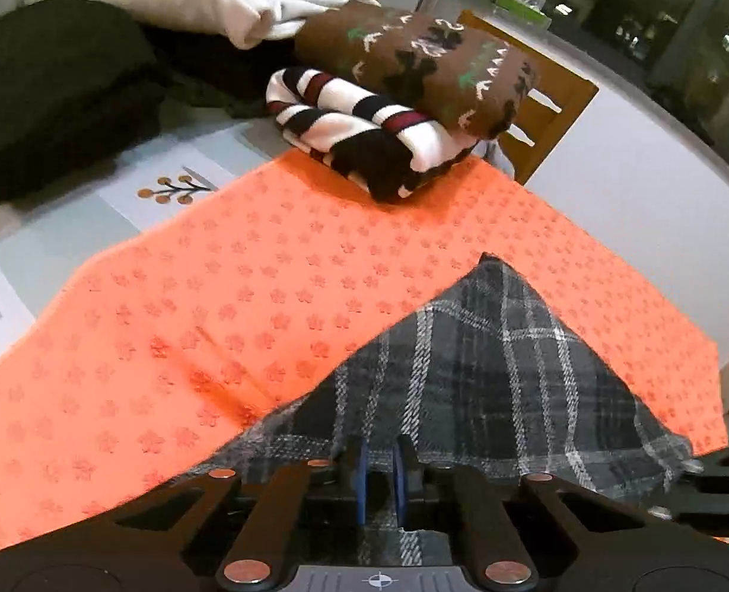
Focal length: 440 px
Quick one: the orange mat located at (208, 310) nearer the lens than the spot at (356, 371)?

No.

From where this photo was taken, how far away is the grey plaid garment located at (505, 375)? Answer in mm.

Around 224mm.

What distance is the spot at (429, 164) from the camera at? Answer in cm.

Around 35.7cm.

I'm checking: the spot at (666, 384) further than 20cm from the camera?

Yes.

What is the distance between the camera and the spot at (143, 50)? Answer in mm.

Around 262mm.

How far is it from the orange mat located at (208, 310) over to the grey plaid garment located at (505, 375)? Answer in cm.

Around 17.2cm.

